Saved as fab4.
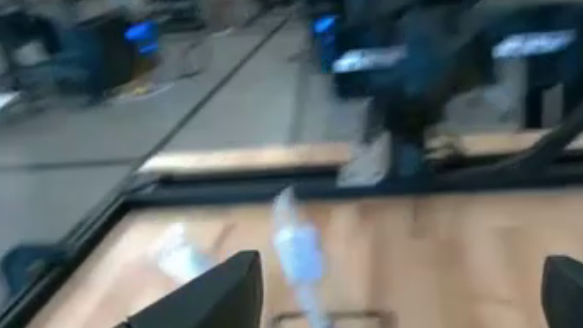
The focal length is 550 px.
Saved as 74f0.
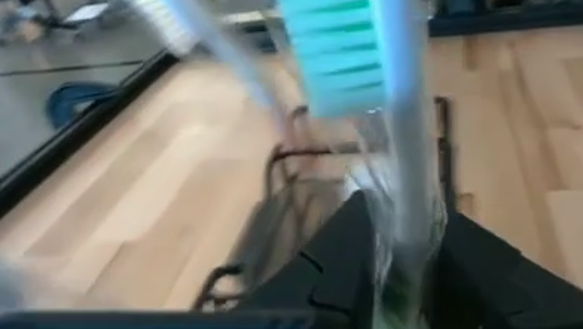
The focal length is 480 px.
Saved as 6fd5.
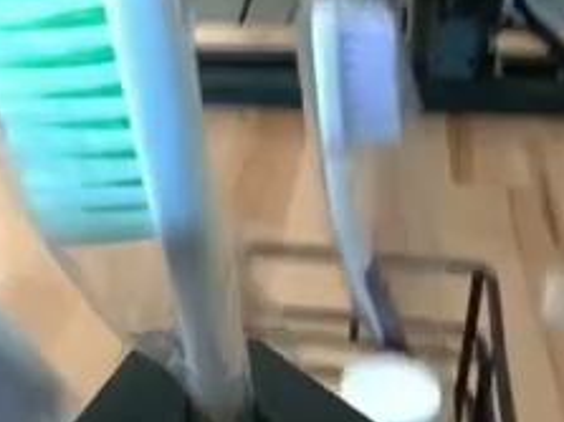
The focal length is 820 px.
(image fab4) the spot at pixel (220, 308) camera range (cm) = 8.4
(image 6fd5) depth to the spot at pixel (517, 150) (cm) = 55.0
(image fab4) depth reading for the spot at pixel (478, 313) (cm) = 46.4
